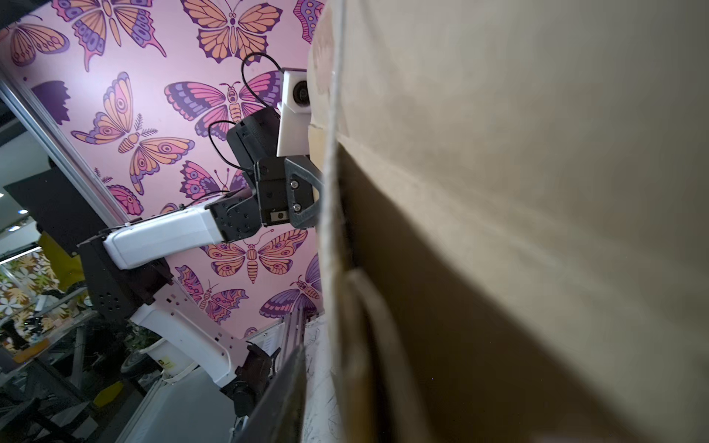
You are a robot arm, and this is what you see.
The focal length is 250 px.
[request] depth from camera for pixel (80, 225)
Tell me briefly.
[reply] Approximately 70.8 cm.
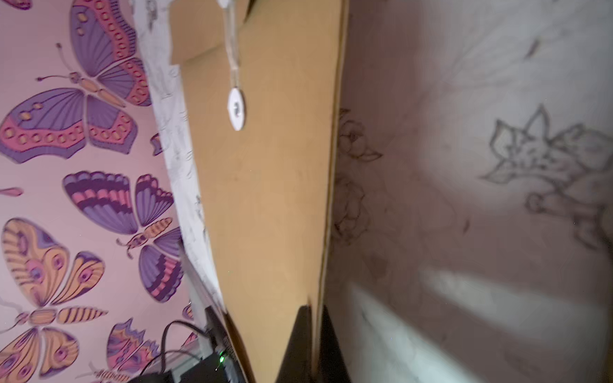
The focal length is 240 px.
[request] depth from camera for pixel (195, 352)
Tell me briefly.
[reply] Approximately 67.3 cm.
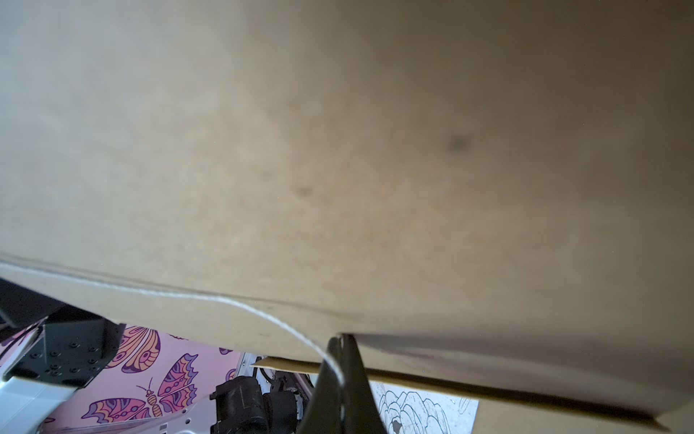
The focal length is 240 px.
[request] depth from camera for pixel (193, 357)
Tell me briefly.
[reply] Approximately 64.3 cm.
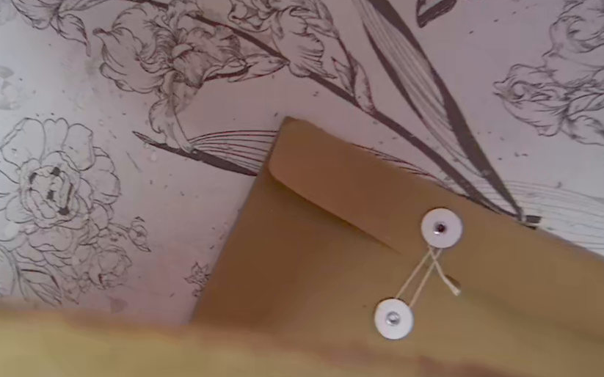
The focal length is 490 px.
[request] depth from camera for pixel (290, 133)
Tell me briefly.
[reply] Approximately 35.4 cm.
